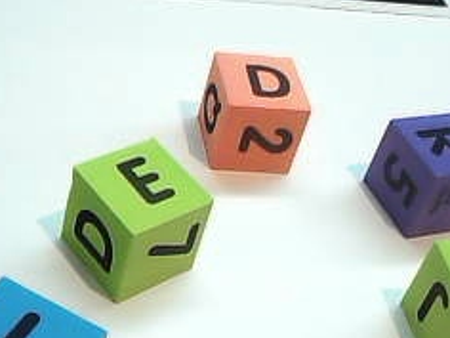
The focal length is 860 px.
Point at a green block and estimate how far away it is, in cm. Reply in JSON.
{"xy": [136, 209], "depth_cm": 40.3}
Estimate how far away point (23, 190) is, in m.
0.467
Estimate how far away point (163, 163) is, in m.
0.431
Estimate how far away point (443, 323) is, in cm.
42.1
